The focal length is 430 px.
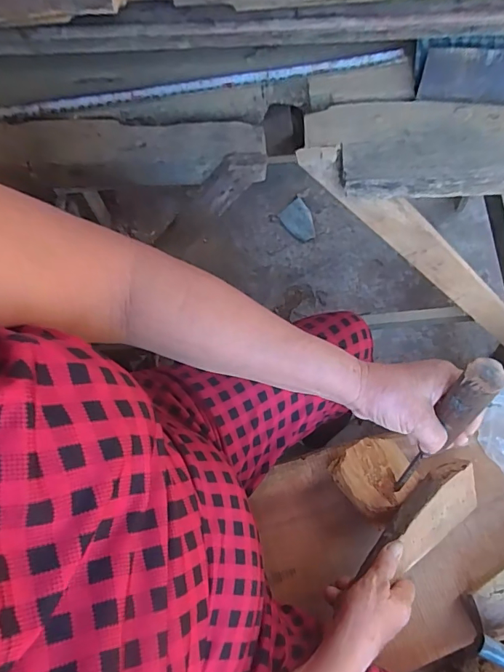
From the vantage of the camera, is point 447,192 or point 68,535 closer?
point 68,535

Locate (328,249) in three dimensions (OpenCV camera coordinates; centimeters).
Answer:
(22.0, -20.8, 122.9)

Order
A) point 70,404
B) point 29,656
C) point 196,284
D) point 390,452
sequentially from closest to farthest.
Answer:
1. point 29,656
2. point 70,404
3. point 196,284
4. point 390,452

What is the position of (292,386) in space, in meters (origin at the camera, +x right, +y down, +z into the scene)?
(0.037, 0.049, 0.362)

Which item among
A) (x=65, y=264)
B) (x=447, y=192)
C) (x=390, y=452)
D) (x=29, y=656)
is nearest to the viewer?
(x=29, y=656)

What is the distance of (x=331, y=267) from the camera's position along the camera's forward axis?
1.202m

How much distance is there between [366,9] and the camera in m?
0.467

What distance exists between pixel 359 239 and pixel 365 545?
2.996 feet

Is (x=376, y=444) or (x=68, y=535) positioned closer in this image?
(x=68, y=535)

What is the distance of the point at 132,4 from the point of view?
48.0 cm

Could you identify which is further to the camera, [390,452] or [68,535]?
[390,452]

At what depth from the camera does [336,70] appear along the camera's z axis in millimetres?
549

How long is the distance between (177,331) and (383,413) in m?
0.172

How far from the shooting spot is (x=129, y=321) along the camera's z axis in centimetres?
33.1

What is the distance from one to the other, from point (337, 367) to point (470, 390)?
0.103 m

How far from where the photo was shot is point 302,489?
538 mm

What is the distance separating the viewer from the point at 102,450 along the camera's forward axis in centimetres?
20.9

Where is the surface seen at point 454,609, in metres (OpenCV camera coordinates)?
(0.244, 0.330, 0.437)

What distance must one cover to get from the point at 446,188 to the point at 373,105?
4.90 inches

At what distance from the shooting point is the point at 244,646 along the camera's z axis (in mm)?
288

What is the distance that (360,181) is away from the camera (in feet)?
1.530

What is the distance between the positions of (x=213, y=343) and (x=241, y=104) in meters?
0.330

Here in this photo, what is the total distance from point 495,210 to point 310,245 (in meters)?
0.462
